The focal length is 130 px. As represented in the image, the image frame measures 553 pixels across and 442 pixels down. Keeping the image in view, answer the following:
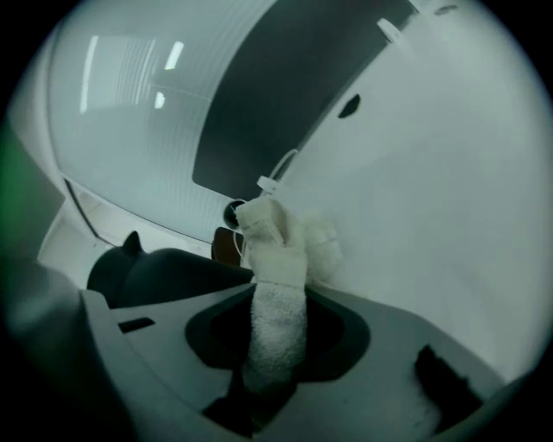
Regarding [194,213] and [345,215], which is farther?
[194,213]

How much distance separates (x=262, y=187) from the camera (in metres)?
0.376

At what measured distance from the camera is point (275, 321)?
7.3 cm

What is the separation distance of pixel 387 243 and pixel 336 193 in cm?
8.6

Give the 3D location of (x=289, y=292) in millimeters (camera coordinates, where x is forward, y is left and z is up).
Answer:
(82, -8, -50)

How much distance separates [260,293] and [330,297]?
0.150 feet

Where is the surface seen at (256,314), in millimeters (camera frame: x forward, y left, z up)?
(75, 15, -64)

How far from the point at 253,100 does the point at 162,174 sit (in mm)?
418

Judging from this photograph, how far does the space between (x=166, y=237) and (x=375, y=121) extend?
1.543 metres

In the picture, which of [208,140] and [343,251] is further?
[208,140]

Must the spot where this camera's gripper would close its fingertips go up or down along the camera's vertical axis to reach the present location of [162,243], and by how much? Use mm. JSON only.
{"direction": "down", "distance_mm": 171}

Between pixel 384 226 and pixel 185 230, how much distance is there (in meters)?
0.746

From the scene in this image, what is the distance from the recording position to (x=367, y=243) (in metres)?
0.095

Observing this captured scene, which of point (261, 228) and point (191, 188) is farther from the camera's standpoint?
point (191, 188)

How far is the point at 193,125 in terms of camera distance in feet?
0.945

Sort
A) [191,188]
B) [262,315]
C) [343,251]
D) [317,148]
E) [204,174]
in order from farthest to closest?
[191,188], [204,174], [317,148], [343,251], [262,315]

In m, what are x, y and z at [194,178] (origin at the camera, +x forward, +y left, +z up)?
(0.351, 0.256, 0.128)

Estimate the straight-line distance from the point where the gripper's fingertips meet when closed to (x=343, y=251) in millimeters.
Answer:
72

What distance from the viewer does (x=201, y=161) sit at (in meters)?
0.317

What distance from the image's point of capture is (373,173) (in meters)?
0.108

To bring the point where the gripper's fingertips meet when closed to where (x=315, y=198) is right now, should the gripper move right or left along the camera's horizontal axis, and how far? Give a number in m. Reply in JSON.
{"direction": "right", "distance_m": 0.062}

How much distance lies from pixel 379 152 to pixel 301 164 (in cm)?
19.2

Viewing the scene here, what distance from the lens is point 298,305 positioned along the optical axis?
0.262 ft

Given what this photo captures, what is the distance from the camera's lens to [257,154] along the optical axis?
313 millimetres

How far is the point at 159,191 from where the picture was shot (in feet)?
1.389

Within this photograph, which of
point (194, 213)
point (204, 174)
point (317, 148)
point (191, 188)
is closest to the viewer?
point (317, 148)

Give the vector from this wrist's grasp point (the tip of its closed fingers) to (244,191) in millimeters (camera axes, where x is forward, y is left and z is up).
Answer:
(282, 95, 141)
